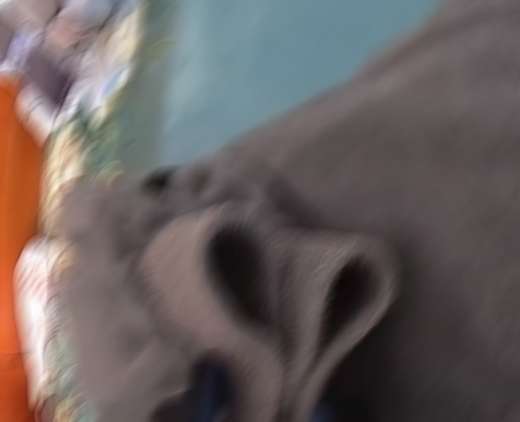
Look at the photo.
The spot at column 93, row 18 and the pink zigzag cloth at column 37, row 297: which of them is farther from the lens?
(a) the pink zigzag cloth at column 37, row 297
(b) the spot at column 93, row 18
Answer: a
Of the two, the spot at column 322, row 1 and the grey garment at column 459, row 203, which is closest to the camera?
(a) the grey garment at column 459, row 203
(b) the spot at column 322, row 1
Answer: a
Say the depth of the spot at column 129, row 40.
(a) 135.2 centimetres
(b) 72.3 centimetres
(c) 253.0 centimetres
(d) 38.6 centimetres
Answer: d
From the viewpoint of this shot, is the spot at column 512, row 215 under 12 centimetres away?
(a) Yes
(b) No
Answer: a
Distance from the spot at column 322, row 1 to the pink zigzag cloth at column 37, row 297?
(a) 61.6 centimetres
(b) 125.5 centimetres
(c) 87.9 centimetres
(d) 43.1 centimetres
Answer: a
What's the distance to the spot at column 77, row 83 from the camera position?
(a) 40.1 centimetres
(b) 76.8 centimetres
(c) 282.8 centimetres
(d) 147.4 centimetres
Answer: a
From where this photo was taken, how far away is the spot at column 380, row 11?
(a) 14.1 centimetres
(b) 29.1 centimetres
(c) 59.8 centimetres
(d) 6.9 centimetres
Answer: a
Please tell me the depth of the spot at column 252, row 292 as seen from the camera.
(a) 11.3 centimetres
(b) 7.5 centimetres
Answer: a
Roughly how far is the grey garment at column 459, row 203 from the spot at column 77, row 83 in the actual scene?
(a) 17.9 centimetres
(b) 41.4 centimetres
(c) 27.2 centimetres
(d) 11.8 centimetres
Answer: b
